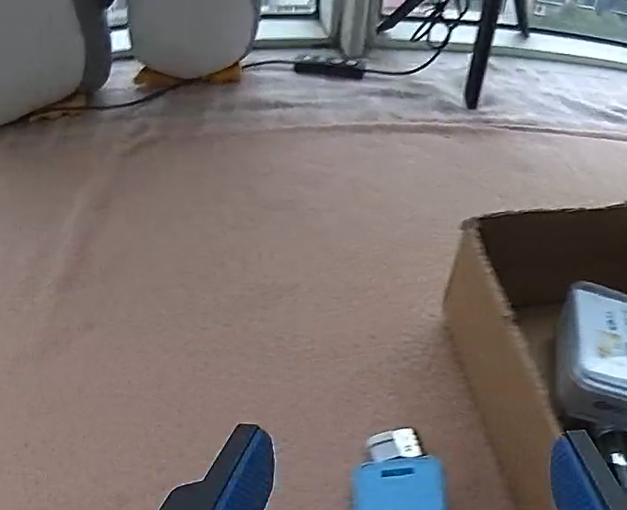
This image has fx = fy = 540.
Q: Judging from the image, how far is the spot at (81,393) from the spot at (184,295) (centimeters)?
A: 8.0 cm
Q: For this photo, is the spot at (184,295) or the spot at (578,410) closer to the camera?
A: the spot at (578,410)
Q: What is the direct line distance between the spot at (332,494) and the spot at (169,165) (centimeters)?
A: 26.6 cm
